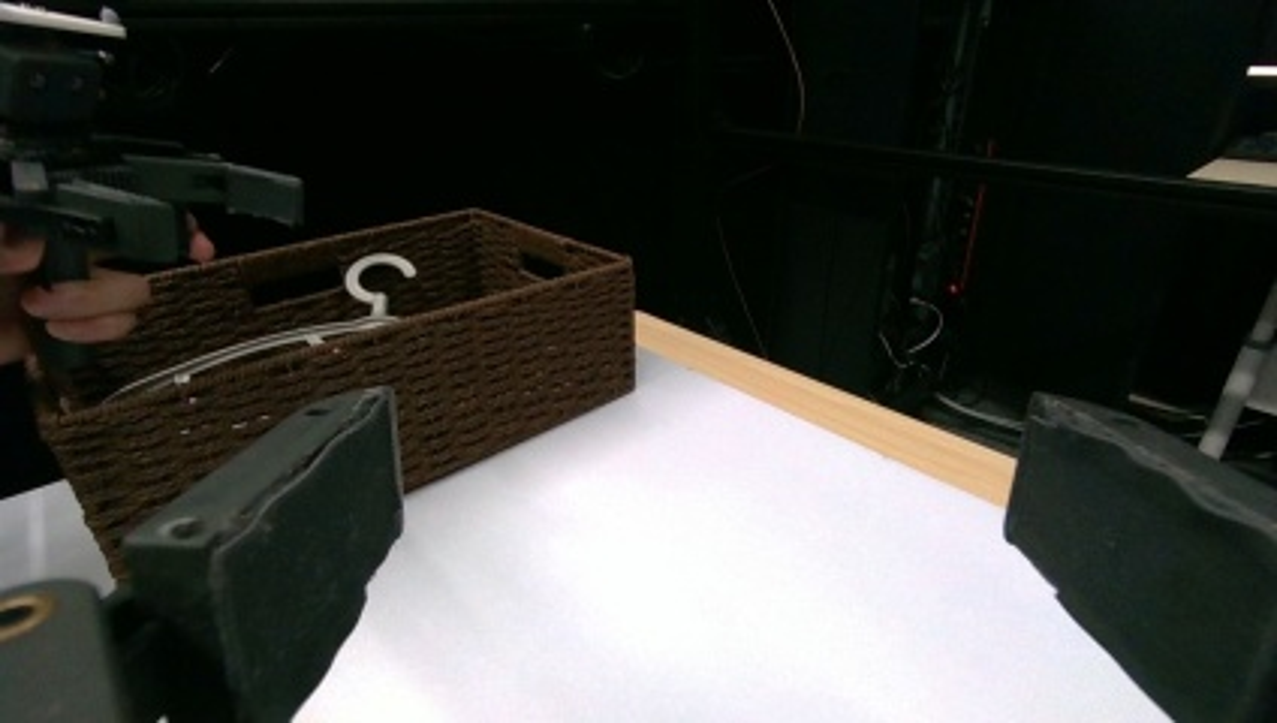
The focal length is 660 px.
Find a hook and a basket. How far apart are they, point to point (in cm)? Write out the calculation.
Hook: at (377, 260), depth ≈ 63.0 cm
Basket: at (504, 353), depth ≈ 47.0 cm
Gap in the image plane ≈ 18.0 cm
Depth gap = 63.0 - 47.0 = 16.0 cm
Straight-line distance = √(gap in the image plane² + depth gap²) = √(18.0² + 16.0²) = 24.1 cm
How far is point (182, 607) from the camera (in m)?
0.059
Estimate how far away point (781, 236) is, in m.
1.618
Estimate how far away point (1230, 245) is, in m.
1.576
